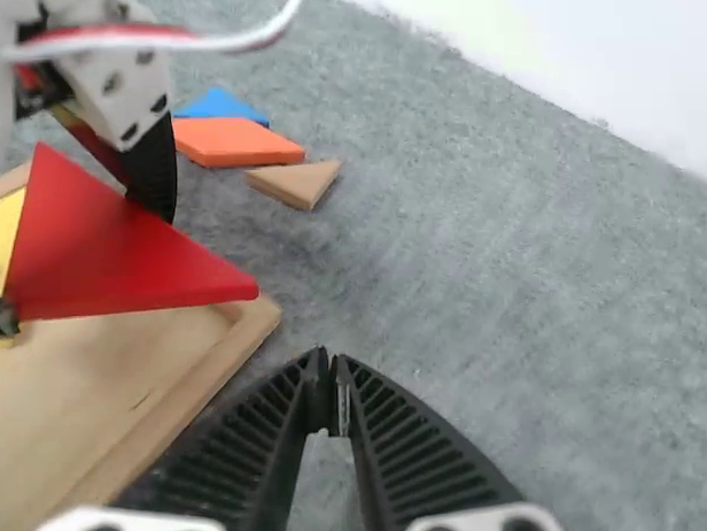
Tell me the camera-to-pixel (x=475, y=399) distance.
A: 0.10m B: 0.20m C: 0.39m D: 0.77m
B
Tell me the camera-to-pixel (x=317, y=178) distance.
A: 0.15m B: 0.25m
B
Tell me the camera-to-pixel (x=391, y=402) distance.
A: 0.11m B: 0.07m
A
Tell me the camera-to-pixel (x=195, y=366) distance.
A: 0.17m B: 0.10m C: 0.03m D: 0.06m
A
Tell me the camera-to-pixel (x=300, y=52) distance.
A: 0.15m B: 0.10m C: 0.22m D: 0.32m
D
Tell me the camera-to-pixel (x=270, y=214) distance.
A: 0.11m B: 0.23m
B
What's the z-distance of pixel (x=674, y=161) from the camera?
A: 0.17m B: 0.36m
B
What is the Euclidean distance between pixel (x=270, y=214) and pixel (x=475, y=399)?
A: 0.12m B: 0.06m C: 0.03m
A
